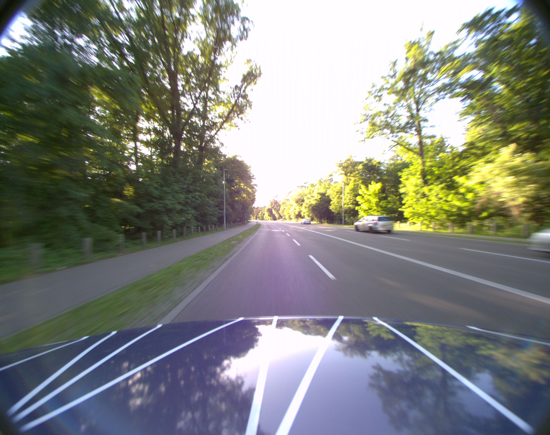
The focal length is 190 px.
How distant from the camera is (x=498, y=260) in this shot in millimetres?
6415

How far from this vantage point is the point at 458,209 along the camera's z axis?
57.6 feet

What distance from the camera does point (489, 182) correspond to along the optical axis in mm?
14800

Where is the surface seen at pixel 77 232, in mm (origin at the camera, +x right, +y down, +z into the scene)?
(-9051, 602, 8805)

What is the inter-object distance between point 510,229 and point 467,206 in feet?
10.3

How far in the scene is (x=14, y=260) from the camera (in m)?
6.11

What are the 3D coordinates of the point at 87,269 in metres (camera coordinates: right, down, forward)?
(-6.56, 1.74, 6.71)

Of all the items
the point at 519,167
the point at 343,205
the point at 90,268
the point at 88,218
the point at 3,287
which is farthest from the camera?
the point at 343,205

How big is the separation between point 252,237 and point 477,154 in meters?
25.6

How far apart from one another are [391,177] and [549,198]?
2460cm

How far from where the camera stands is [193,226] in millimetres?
18567

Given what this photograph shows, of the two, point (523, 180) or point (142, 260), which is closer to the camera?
point (142, 260)

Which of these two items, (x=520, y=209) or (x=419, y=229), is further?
(x=419, y=229)

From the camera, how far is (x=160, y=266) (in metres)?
7.21

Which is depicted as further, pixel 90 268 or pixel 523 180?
pixel 523 180

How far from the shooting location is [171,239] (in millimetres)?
14766

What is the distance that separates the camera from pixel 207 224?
2327cm

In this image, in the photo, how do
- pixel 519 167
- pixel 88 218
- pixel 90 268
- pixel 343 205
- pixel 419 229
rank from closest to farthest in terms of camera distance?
pixel 90 268 < pixel 88 218 < pixel 519 167 < pixel 419 229 < pixel 343 205

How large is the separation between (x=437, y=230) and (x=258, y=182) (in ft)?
131

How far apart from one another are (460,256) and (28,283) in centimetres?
1388

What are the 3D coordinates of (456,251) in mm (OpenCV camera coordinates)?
(7616, 1321, 8141)

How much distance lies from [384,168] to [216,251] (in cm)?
3920

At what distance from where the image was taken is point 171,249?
11001 millimetres
